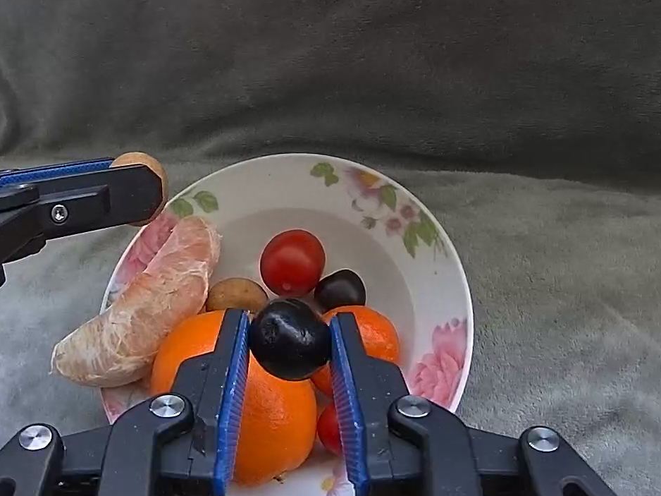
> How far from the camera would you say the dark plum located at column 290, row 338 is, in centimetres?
11.2
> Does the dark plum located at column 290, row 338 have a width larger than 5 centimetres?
No.
